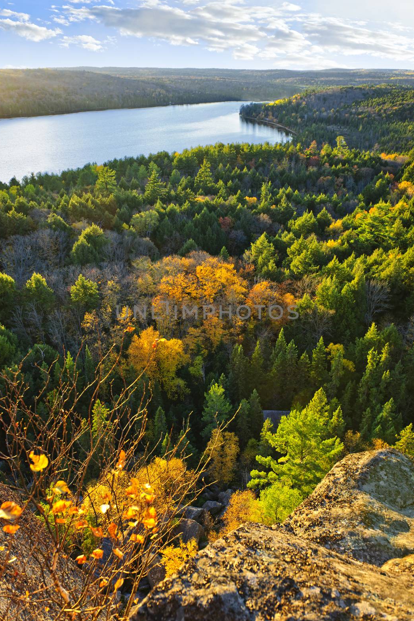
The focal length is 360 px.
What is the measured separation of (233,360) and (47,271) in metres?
22.4

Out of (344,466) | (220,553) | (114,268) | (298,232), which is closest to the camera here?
(220,553)

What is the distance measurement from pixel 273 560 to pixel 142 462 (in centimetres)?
587

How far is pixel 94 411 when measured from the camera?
831 inches

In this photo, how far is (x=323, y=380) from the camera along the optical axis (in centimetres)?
3101

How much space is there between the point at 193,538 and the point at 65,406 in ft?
44.2

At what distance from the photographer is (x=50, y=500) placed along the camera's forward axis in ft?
9.55

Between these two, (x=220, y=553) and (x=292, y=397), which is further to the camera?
(x=292, y=397)

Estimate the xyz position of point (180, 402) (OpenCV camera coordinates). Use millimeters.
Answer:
(-2400, 8276, 32722)

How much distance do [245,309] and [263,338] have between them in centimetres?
496

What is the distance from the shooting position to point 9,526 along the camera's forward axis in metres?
2.30

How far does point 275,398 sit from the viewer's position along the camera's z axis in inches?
1266

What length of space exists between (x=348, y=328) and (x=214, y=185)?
44546 mm

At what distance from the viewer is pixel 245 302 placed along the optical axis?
126 feet

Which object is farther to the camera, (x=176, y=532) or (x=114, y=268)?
(x=114, y=268)

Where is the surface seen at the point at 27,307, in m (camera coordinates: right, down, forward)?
(-16.20, -0.31, 32.57)

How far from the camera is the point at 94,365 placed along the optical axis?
94.3 ft

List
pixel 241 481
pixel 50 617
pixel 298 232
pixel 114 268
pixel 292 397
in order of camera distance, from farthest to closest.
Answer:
pixel 298 232, pixel 114 268, pixel 292 397, pixel 241 481, pixel 50 617

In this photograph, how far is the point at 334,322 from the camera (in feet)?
127

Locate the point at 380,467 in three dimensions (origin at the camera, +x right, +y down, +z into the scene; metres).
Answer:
(3.58, 3.25, 7.52)

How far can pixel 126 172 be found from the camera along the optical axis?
73.0 metres

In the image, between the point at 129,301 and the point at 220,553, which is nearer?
the point at 220,553

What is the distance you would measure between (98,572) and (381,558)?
7647mm
